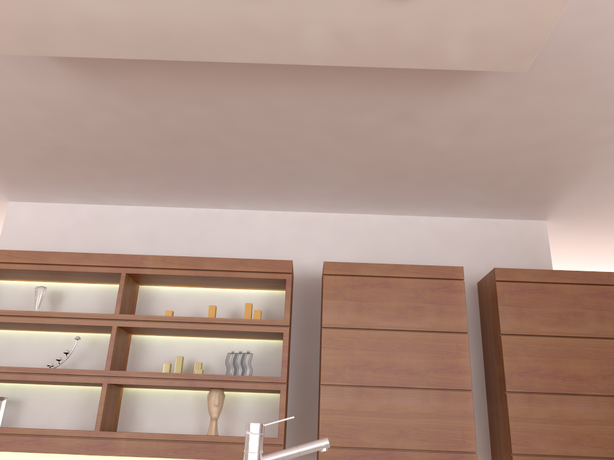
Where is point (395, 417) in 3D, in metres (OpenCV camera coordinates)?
(0.51, 1.09, 3.09)

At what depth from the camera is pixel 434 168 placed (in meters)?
3.25

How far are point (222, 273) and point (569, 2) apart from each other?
93.8 inches

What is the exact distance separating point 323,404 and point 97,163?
2034mm

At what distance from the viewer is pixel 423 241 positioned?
12.7 ft

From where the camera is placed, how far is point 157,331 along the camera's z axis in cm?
339

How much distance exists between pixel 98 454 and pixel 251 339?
1.11 meters

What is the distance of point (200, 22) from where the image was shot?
1.97 m

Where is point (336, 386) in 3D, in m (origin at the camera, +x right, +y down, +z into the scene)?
(0.18, 0.93, 3.17)

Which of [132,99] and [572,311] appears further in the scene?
[572,311]

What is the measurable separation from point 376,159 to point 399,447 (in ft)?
5.49

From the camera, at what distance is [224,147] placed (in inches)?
122

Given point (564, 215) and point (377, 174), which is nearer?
point (377, 174)

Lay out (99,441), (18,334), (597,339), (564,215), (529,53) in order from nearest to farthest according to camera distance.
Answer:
(529,53) → (99,441) → (597,339) → (18,334) → (564,215)

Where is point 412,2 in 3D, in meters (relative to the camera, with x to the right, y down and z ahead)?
(0.37, -0.79, 1.84)

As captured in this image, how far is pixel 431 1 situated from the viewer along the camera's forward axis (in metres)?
1.83

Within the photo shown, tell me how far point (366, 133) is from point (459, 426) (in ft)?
5.77

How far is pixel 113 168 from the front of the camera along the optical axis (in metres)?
3.41

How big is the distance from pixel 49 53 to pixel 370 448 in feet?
8.47

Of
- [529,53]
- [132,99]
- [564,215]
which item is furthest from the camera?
[564,215]

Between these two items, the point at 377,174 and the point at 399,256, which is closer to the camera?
the point at 377,174

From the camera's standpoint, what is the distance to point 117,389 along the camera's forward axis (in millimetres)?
3322

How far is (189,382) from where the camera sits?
3152 mm
